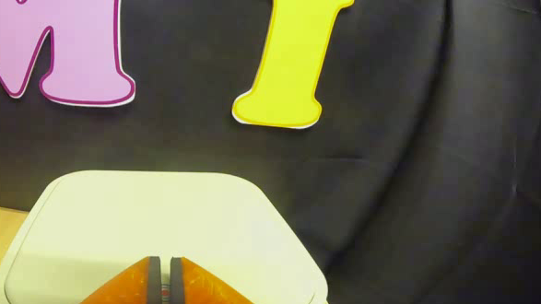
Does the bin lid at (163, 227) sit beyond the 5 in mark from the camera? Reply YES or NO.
YES
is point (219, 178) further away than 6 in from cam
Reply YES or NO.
YES
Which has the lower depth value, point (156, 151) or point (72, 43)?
Point (72, 43)
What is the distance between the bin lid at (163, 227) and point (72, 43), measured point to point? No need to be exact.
13 in
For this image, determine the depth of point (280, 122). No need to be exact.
19 in
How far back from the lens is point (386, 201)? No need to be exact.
26 in
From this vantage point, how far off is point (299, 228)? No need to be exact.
26 in
